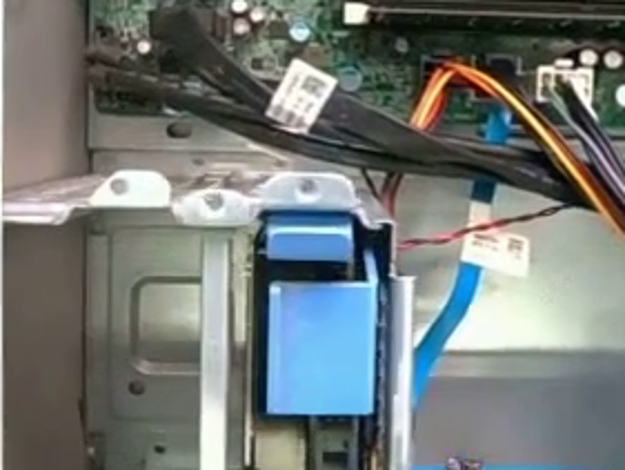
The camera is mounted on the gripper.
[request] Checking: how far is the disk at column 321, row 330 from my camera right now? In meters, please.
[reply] 0.17 m
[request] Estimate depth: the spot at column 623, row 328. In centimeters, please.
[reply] 34 cm
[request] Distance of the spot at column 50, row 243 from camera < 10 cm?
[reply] no
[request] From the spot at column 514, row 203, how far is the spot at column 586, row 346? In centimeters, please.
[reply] 9 cm
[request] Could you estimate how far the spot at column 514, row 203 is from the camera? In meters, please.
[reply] 0.28 m
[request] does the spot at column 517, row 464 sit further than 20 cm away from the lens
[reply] yes
